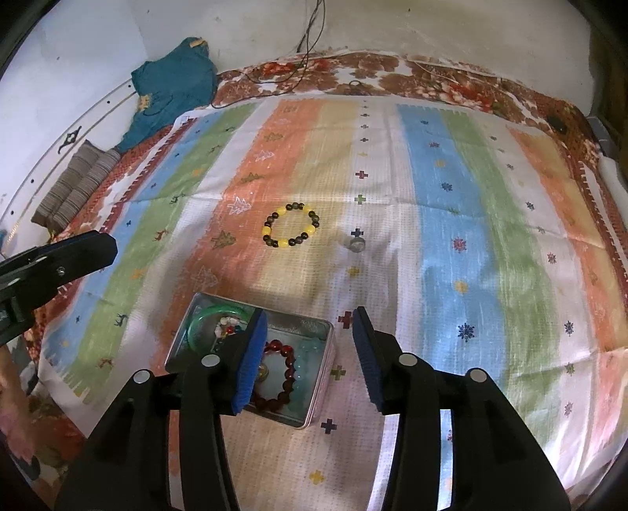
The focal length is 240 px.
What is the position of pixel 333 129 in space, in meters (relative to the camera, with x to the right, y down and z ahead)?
(0.042, -0.268, 0.457)

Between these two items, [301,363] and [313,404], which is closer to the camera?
[313,404]

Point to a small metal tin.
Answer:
[320,387]

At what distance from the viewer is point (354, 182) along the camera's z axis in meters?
0.357

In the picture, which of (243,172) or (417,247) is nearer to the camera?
(417,247)

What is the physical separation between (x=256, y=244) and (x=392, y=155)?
281mm

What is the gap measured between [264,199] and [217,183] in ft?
0.381

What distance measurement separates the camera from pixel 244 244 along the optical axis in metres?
0.328

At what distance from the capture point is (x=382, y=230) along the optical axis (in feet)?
1.000

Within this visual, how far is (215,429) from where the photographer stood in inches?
1.83

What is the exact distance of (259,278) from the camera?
296 mm

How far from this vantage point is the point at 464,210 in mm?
307

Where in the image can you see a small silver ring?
(356, 244)

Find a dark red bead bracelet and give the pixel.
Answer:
[289,364]

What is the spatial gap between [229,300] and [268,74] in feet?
2.891

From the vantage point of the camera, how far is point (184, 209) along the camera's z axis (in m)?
0.383

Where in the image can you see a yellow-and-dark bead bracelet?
(291,229)

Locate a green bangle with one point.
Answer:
(204, 315)

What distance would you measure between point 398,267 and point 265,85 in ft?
2.518

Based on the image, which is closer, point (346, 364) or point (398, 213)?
point (346, 364)

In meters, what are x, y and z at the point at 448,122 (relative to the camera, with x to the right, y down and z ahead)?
(0.328, -0.327, 0.453)

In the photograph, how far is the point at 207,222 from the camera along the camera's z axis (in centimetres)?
36.0
